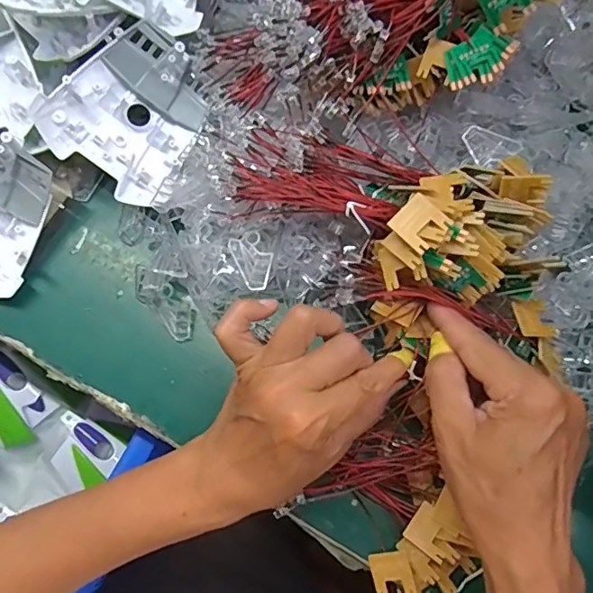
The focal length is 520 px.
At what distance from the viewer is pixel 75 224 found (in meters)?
0.385

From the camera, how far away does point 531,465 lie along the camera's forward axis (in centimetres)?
23.2

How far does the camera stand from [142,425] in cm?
34.3

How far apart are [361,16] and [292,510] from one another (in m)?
0.297

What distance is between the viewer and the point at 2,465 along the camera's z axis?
20.57 inches

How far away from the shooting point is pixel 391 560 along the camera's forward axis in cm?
31.1

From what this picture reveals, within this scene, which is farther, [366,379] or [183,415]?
[183,415]

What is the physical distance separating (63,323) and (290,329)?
0.185 m

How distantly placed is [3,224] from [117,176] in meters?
0.089

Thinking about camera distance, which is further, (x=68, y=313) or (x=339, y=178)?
(x=68, y=313)

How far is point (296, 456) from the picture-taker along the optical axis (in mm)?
266

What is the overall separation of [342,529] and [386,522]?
1.07 inches

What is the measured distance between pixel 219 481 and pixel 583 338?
0.252 metres

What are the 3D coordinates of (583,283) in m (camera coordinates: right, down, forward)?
(0.188, -0.009, 0.338)

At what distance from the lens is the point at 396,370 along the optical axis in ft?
0.954

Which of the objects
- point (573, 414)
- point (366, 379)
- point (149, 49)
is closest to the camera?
point (573, 414)

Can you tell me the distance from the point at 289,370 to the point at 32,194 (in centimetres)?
23.0

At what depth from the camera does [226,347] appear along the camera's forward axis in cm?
27.9

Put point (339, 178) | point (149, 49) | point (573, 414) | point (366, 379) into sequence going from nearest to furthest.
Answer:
point (573, 414), point (366, 379), point (339, 178), point (149, 49)

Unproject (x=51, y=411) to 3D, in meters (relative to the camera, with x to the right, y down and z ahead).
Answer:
(-0.248, 0.116, 0.523)

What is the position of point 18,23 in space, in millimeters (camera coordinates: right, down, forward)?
(-199, -195, 370)

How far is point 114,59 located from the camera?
35.3 cm

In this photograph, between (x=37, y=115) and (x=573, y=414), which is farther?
(x=37, y=115)
